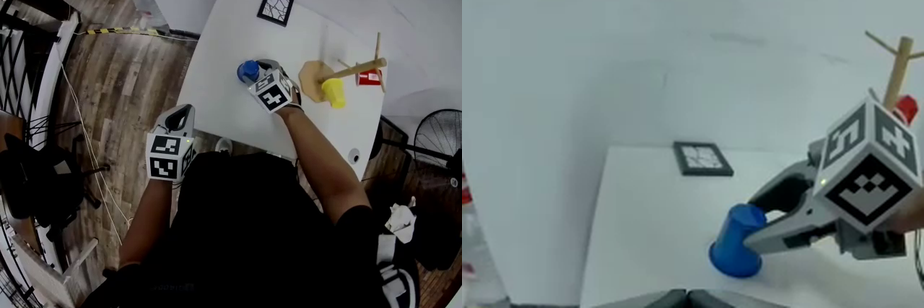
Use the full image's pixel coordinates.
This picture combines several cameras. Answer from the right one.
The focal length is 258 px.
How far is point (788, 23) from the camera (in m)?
0.559
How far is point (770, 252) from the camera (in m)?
0.271
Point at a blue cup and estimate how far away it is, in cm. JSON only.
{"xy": [738, 241], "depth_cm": 29.7}
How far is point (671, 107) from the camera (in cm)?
61.5
